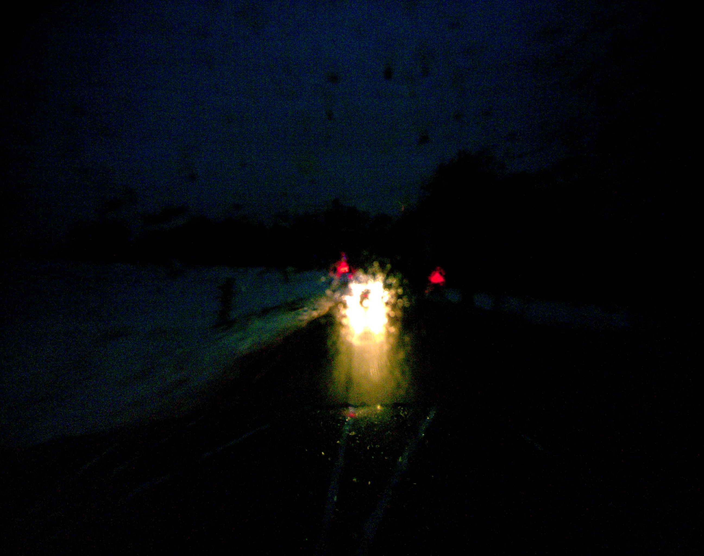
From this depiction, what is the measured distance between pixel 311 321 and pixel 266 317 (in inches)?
68.3

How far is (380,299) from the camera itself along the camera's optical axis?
21978mm

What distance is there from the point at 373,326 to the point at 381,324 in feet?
1.68

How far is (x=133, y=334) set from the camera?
6513 millimetres

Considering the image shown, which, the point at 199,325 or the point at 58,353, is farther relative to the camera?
the point at 199,325

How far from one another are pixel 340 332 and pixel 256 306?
22.3 ft

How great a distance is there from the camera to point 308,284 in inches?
1181

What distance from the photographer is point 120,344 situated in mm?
5757

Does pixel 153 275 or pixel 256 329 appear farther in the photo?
pixel 153 275

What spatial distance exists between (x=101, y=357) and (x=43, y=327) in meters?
3.22

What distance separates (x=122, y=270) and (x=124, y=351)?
3573 cm

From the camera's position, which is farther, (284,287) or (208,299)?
(284,287)

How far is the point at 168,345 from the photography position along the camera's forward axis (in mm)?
5904

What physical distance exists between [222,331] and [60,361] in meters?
2.95

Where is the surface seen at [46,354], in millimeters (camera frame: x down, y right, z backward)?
(1410, -5844, -4704)

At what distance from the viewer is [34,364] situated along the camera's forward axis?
4326mm

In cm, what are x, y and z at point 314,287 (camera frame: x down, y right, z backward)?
(72, -437, -2804)

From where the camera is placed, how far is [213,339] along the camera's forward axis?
6309 mm

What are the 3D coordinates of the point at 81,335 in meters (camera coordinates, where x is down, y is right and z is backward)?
(1.33, -6.61, -6.02)

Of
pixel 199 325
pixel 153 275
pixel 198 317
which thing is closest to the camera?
pixel 199 325

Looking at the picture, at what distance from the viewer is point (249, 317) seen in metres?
9.17

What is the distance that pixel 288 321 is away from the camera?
9.08m

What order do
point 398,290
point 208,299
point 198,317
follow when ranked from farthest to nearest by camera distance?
point 398,290
point 208,299
point 198,317
